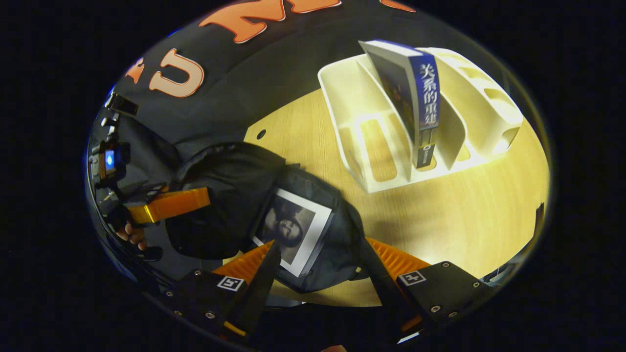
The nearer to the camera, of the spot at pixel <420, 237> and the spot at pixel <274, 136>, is the spot at pixel <420, 237>.
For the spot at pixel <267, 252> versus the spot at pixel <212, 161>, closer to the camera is the spot at pixel <267, 252>.
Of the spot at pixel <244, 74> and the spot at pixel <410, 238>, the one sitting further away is the spot at pixel <244, 74>.
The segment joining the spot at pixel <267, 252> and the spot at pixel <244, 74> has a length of 61.3 cm.
